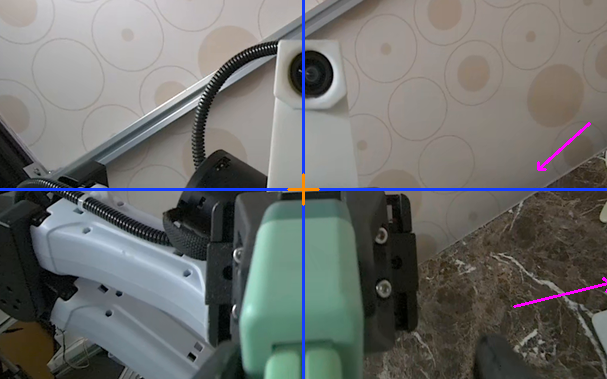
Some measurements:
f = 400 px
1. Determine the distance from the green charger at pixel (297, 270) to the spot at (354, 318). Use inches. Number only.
0.6
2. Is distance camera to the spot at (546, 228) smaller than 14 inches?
Nope.
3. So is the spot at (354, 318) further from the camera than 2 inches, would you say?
Yep.
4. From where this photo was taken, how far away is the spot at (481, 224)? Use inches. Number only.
28.7
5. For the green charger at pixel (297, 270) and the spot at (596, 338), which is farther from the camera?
spot at (596, 338)
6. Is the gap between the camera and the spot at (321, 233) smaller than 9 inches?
Yep.
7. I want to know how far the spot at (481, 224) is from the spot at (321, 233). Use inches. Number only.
27.9
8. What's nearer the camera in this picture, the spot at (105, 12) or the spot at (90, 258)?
spot at (90, 258)
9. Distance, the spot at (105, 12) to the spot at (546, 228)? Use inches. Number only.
28.5
